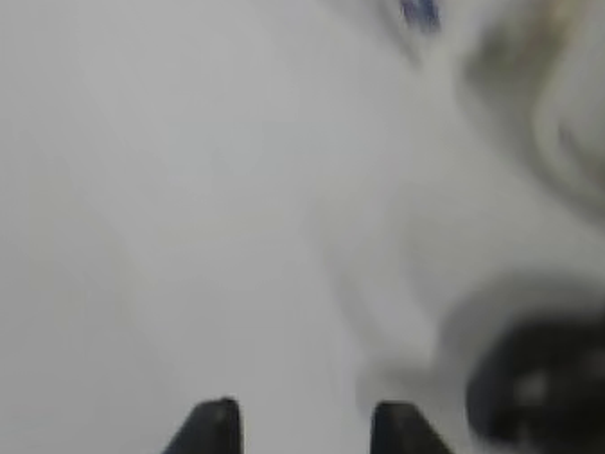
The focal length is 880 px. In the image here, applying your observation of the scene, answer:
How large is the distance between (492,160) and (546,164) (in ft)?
0.061

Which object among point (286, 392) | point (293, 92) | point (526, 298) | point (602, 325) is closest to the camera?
point (602, 325)

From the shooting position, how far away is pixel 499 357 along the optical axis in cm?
20.6

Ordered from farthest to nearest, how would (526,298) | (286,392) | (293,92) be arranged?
(293,92)
(526,298)
(286,392)

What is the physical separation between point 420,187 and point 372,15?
92 mm

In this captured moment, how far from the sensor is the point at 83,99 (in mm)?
325

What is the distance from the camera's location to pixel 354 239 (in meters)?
0.295

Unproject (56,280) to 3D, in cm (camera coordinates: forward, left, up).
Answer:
(27.7, 7.8, -1.7)

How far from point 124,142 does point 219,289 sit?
0.071 meters

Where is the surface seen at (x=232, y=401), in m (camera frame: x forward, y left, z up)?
(0.255, 0.020, -0.050)

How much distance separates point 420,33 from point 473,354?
0.431 ft

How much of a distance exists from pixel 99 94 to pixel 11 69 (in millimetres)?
36

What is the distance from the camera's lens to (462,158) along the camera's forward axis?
12.60 inches

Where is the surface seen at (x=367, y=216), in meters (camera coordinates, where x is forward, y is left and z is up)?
(0.301, -0.022, 0.004)

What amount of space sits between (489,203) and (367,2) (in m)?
0.112

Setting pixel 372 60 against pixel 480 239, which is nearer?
pixel 480 239

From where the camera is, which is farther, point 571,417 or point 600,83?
point 600,83

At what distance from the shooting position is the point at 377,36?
0.357 m

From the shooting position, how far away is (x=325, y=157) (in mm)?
316

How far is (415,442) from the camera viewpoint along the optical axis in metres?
0.103

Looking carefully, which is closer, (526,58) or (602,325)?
(602,325)

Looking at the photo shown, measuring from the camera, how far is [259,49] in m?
0.348

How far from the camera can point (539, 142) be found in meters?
0.319
